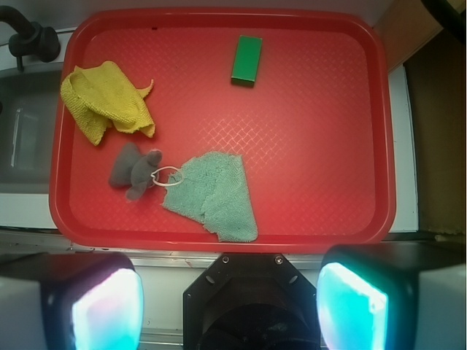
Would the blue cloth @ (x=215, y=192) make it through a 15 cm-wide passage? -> yes
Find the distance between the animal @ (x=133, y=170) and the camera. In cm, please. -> 25.2 cm
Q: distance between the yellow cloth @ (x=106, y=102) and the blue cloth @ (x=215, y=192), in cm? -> 16.1 cm
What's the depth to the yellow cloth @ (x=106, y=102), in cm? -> 26.5 cm
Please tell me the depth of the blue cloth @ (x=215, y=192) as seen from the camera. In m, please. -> 0.281 m
